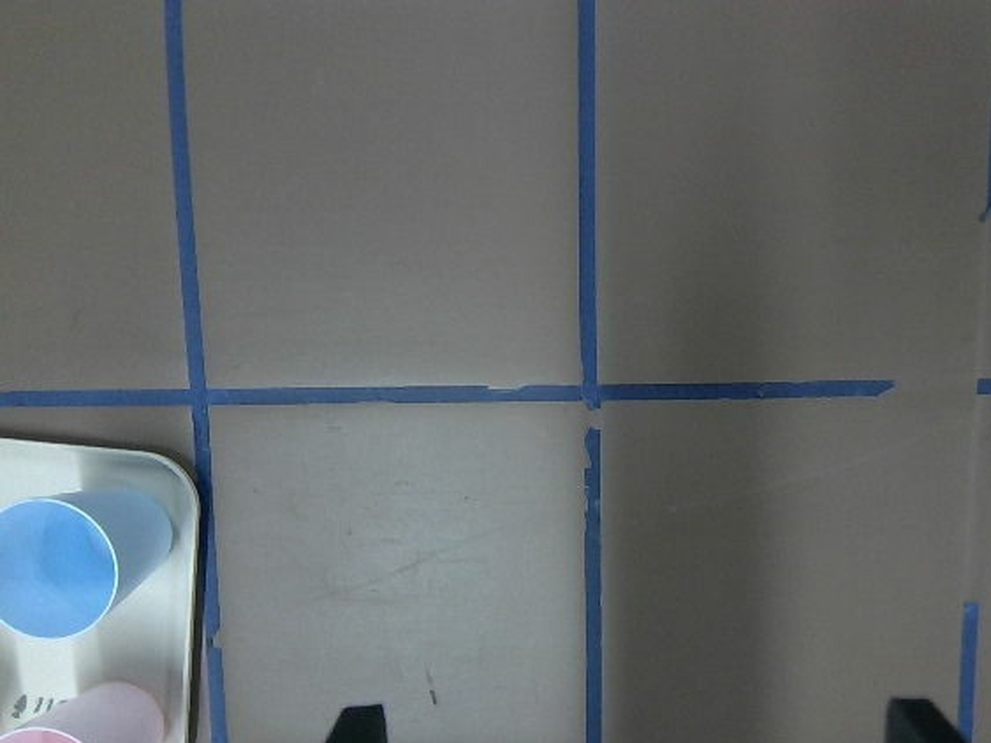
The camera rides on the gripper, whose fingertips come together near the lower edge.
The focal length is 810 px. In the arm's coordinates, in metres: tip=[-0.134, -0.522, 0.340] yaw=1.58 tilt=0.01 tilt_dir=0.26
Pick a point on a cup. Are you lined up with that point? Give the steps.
Cup: at (76, 550)
Going straight down, the gripper lands at: (586, 451)
Error right in the image ≈ -0.306 m
Error up in the image ≈ -0.053 m
Image right, in the arm's axes = (cos(yaw), sin(yaw)) = (cos(1.58), sin(1.58)) = (-0.009, 1.000)
Image up, in the arm's axes = (-sin(yaw), cos(yaw)) = (-1.000, -0.009)
Move = error right × image right + error up × image up = -0.306 × (-0.009, 1.000) + (-0.053) × (-1.000, -0.009) = (0.056, -0.306) m
Goal = tip + move = (-0.134, -0.522) + (0.056, -0.306) = (-0.078, -0.828) m
Length of the move = √(0.056² + (-0.306)²) = 0.311 m
Lined up (within 0.02 m)? 0.311 ≥ 0.02, so no
